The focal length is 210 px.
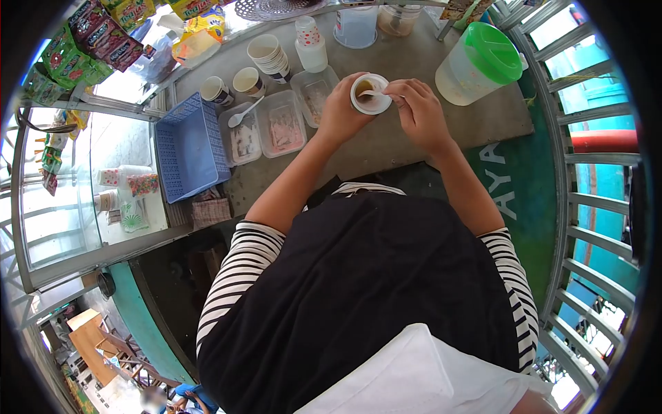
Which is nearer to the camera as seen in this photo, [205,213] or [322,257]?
[322,257]

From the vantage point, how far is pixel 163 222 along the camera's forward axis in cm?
50.5

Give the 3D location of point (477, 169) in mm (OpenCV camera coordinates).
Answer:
(925, -259, 1000)

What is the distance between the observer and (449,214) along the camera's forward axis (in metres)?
0.220

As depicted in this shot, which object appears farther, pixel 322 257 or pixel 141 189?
pixel 141 189

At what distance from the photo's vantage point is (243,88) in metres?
0.468

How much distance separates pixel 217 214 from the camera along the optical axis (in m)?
0.566

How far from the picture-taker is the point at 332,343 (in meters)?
0.148

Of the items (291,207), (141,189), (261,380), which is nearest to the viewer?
(261,380)

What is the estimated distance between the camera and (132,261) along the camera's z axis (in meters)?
0.708

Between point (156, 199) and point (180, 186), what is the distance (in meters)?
0.095

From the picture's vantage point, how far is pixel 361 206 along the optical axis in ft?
0.781

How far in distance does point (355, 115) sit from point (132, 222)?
0.733 m

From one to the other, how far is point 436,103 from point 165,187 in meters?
0.693

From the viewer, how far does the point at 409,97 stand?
0.237 m

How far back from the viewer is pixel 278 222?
367 millimetres

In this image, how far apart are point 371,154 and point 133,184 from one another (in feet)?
2.168

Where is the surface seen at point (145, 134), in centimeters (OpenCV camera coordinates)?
(-57.9, -25.9, 47.6)

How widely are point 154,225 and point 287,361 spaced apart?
63.2 cm

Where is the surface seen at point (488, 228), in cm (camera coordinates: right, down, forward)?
(28.8, 2.6, 28.6)

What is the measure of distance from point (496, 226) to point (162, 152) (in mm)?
871

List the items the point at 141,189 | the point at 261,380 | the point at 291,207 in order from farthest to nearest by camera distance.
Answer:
the point at 141,189 > the point at 291,207 > the point at 261,380
